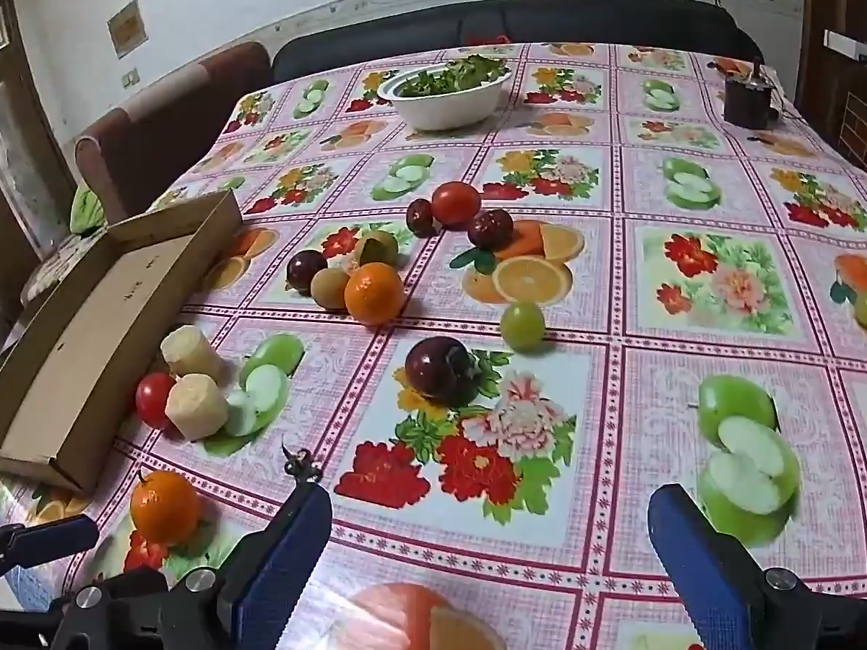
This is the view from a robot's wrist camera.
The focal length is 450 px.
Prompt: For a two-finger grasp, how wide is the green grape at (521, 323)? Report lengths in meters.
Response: 0.021 metres

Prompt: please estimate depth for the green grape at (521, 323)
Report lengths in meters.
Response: 0.213 metres

